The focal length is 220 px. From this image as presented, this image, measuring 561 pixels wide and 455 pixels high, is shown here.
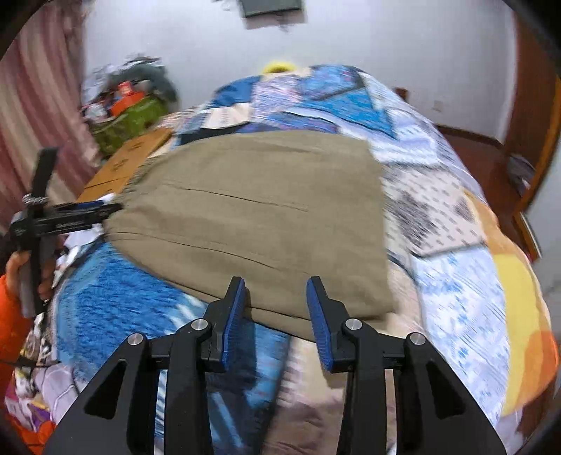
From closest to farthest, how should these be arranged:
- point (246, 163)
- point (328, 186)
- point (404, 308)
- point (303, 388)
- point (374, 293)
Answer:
point (303, 388), point (374, 293), point (404, 308), point (328, 186), point (246, 163)

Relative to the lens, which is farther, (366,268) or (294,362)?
(366,268)

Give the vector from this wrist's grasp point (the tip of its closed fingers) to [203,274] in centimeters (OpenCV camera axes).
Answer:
(-5.1, -0.7, 1.4)

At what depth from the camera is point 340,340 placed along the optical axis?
69mm

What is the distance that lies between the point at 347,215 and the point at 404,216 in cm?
16.8

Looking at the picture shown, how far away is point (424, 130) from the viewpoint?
0.392m

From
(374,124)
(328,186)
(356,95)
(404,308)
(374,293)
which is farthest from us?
(356,95)

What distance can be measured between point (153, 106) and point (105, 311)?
1.811 m

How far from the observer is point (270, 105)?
2.126ft

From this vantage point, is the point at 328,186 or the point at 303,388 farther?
the point at 328,186

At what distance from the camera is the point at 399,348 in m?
0.063

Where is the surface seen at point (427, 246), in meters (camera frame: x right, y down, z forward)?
(0.204, 0.019, 0.237)

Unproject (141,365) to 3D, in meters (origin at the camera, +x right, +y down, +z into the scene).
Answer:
(-0.045, 0.045, 0.053)

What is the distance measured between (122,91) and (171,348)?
1822 mm

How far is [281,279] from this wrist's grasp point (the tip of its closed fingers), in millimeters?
10

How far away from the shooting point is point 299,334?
0.113m

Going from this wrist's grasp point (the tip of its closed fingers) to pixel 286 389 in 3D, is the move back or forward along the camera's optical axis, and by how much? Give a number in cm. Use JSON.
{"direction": "back", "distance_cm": 3.4}

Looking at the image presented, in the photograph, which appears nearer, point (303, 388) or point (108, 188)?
point (303, 388)

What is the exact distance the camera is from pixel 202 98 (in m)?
1.452

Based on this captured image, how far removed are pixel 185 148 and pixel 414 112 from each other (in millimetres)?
591

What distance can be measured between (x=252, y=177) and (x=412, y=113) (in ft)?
1.752

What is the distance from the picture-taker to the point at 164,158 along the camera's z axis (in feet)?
0.877

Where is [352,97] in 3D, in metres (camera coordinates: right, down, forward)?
(0.237, -0.413, 0.534)

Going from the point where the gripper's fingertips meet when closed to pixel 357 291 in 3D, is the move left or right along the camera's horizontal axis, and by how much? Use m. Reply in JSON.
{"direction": "right", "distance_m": 0.051}

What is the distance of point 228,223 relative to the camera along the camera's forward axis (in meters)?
0.170

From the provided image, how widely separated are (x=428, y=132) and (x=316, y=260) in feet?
1.642

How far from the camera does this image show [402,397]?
0.157ft
